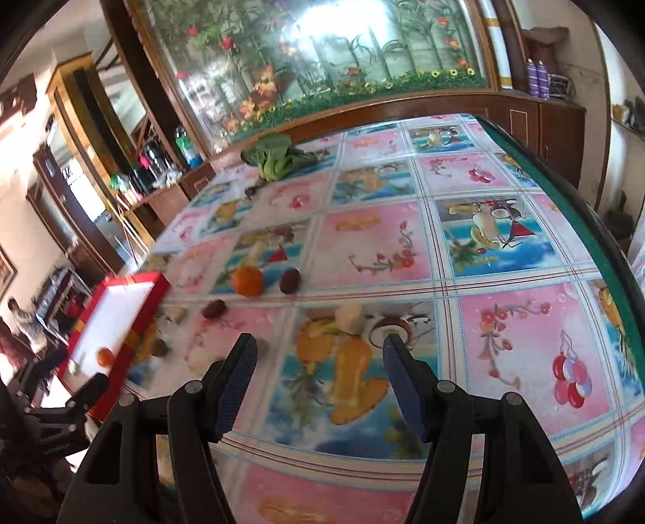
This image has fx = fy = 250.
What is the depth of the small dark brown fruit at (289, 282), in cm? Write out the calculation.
Physical size ≈ 2.8 cm
Edges: (286, 294), (294, 268)
Size in pixels = √((294 - 286)² + (294 - 268)²) = 27 px
Depth = focal length × physical size / size in pixels = 250 × 2.8 / 27 = 25.9 cm
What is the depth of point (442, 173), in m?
0.32
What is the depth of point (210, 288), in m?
0.31
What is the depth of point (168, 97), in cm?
108.0
